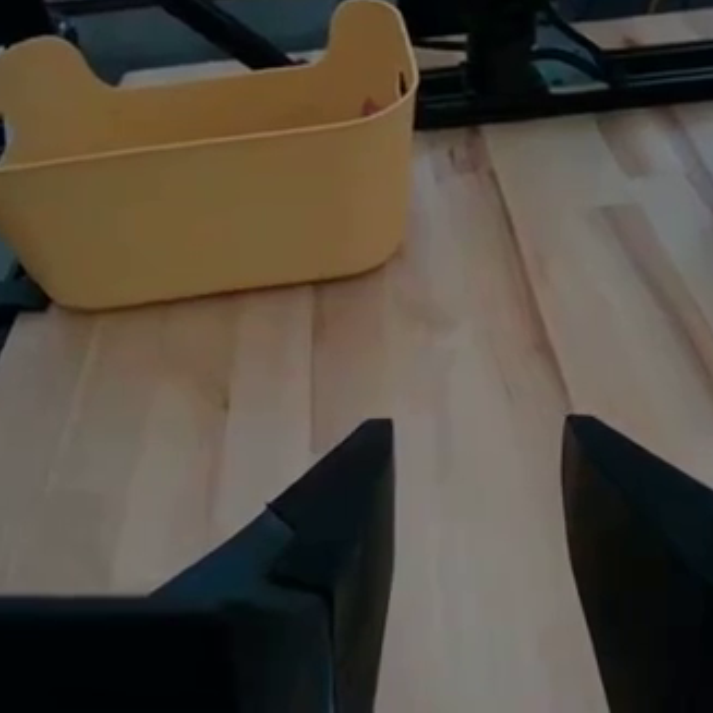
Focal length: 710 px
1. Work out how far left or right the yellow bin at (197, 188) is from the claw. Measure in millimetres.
left 119
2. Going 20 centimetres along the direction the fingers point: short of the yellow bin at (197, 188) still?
Yes.
